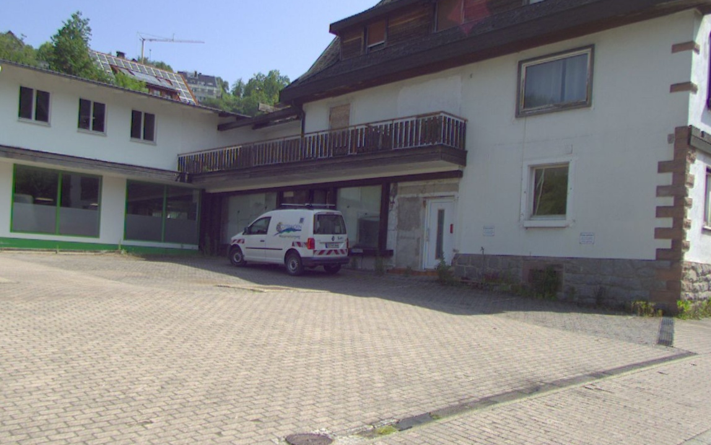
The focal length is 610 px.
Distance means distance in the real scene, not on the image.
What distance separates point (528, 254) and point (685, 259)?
3476 millimetres

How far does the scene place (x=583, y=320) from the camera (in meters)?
12.4

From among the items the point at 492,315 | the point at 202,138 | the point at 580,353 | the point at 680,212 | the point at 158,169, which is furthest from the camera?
the point at 202,138

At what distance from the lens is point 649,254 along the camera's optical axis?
1475cm

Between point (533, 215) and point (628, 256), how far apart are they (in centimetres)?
312

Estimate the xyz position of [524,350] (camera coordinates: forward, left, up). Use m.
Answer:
(8.89, -2.31, -1.72)

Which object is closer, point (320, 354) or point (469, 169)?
point (320, 354)

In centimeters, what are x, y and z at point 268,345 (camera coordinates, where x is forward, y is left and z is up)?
(747, 108, -146)

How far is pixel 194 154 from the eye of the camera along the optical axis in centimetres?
2609

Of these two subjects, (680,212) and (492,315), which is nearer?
(492,315)

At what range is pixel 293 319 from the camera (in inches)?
364

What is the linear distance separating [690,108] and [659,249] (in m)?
2.92

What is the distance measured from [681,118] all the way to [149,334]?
12446 millimetres

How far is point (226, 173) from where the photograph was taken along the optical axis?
2317 cm

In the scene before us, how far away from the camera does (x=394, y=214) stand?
775 inches

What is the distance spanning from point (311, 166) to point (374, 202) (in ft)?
7.67

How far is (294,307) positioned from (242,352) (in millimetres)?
3522

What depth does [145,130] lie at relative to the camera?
83.8 feet

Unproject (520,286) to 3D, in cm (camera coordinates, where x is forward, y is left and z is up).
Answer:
(1601, -404, -155)

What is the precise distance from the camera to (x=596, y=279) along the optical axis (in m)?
15.4

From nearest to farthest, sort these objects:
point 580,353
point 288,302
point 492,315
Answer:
point 580,353, point 288,302, point 492,315

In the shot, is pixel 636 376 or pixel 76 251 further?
pixel 76 251

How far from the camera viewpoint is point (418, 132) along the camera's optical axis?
19.4 meters
